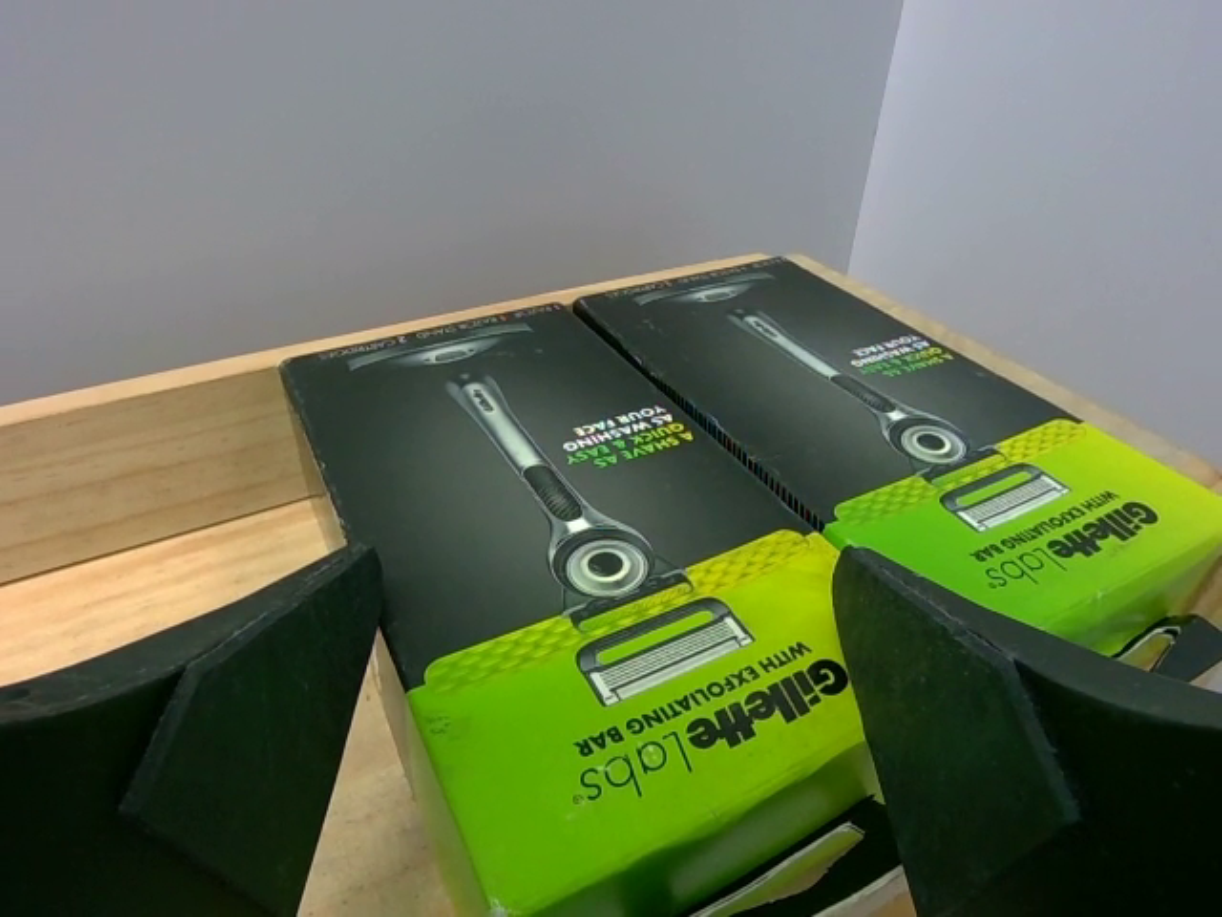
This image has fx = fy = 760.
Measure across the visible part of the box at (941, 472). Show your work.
True size: about 19.2 cm
Edge pixels: (614, 292), (1183, 606)
Size in the image = sqrt((1183 - 614)^2 + (606 - 292)^2) = 650 px
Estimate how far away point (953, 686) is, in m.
0.10
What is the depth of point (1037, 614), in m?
0.15
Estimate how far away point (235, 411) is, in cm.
23.5
